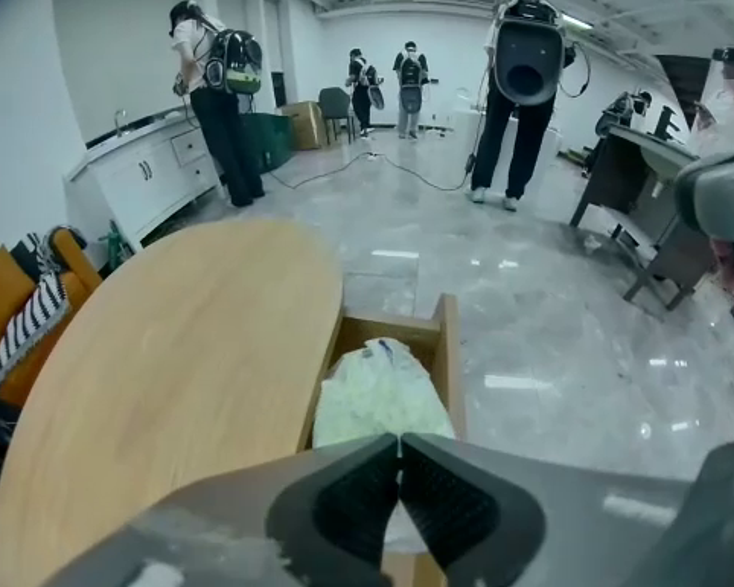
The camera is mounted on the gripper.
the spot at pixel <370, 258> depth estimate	102.0 centimeters.
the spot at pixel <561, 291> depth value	80.1 centimeters.
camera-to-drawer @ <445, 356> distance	21.4 centimeters.
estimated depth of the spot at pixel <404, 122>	302.4 centimeters.
